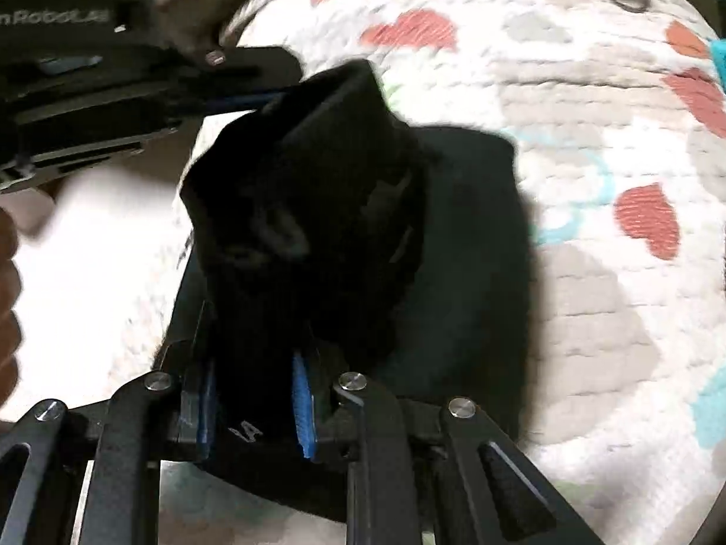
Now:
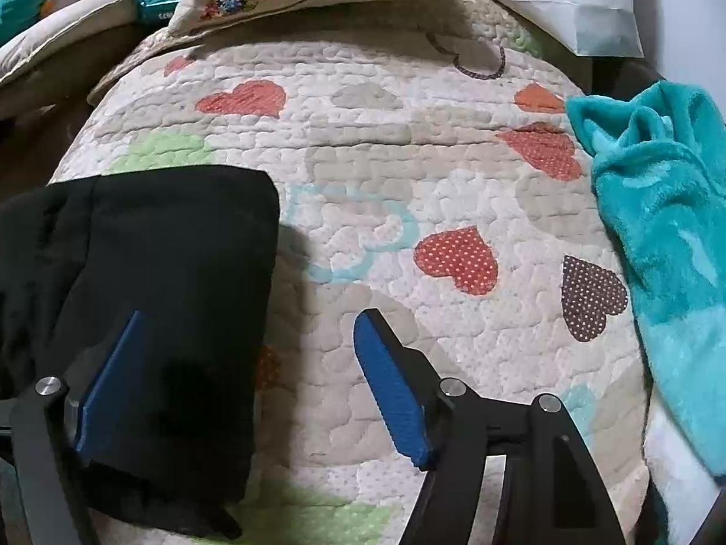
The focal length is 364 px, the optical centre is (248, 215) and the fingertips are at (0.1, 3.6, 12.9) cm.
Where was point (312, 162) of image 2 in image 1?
[504, 102]
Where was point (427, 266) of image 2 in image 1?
[624, 226]
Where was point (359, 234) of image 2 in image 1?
[564, 187]
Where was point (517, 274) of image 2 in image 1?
[692, 239]
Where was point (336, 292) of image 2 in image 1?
[551, 253]
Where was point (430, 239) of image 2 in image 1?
[624, 196]
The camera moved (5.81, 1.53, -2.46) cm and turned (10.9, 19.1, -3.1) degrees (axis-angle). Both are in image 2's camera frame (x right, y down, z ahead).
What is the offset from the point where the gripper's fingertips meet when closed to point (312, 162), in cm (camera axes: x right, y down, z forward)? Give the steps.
In image 1: (504, 102)
Lens distortion: too large to triangulate
Estimated depth ≈ 29.8 cm
Right of the camera ≈ 5.3 cm
Down from the camera ≈ -4.5 cm
Offset = (right, down, depth) - fingertips = (5.3, -4.5, 29.8) - (0.1, 3.6, 12.9) = (5.2, -8.1, 16.9) cm
Between the fingers? no
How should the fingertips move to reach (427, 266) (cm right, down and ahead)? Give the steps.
In image 1: (624, 226)
Lens distortion: significant, but it mostly cancels in the depth
Corrected for the turn = (624, 226) rotated by (-10.9, -19.1, 3.1) degrees = (435, 300)
Disparity in y = 300 - 266 = 34 px
Pixels from centre = 300 - 215 = 85 px
Depth = (focal length · move down - pixels from centre · move ahead) / disparity = (364 · 1.53 - 85 · (-2.46)) / 34 = (556.92 - (-209.1)) / 34 = 766.02 / 34 = 22.5 cm
Right of the camera ≈ 12.1 cm
Down from the camera ≈ 3.5 cm
Offset = (right, down, depth) - fingertips = (12.1, 3.5, 22.5) - (0.1, 3.6, 12.9) = (12.0, -0.1, 9.6) cm
Between the fingers? no
